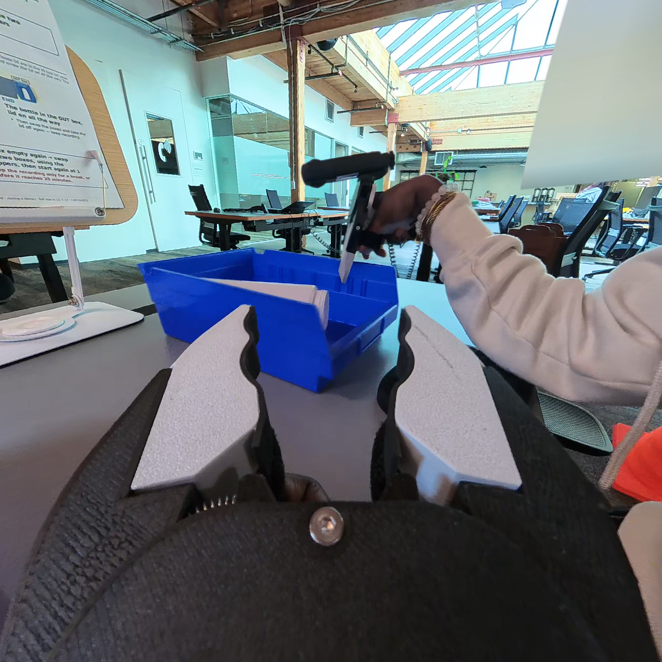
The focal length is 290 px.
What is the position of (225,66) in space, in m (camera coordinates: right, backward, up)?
(-1.689, -4.509, 4.197)

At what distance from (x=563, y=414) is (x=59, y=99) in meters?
0.815

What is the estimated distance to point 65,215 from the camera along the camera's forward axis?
370 millimetres

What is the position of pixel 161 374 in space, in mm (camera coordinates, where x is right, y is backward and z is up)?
(-51, -87, -13)

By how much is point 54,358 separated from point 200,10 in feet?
19.487

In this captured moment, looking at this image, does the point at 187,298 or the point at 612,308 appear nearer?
the point at 612,308

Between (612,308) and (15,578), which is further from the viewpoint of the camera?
(612,308)

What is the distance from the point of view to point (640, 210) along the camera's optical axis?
4016mm

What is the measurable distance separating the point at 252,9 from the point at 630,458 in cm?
617.7

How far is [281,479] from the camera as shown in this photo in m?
0.203

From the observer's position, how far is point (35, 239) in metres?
1.281

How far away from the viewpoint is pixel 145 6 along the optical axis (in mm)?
3760

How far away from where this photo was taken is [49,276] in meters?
1.576

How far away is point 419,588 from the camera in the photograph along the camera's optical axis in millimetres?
43

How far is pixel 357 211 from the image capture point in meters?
0.385

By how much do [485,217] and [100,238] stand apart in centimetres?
524.3

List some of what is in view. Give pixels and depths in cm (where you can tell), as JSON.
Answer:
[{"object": "table", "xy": [80, 412], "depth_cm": 26.3}, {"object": "white bottle", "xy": [276, 287]}, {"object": "white stand", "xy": [73, 265], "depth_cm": 43.8}, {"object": "blue bin", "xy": [217, 311]}]
